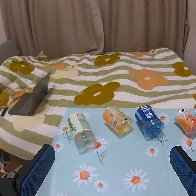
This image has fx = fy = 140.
gripper aperture needed for the blue cup seen at (149, 120)? [cm] Format: JSON
=> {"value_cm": 6.0}
How far are the flowered striped quilt seen at (114, 77) and the pale orange cup seen at (117, 120) from each other? [cm] Format: JSON
=> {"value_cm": 63.9}
Work out which of the flowered striped quilt seen at (114, 77) and the open laptop seen at (34, 99) is closer to the camera. Format: JSON
=> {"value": "open laptop"}
how long the blue cup seen at (149, 120) is? [cm] Format: JSON
=> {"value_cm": 11.0}
What gripper opening do I need for the pale orange cup seen at (117, 120)? [cm] Format: JSON
=> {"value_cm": 6.4}
Looking at this photo, is the blue cup seen at (149, 120) or the daisy-print table seen at (114, 184) farther from where the picture was taken? Format: JSON
=> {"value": "blue cup"}
The length of the pale orange cup seen at (117, 120) is what? [cm] Format: JSON
=> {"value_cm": 10.3}
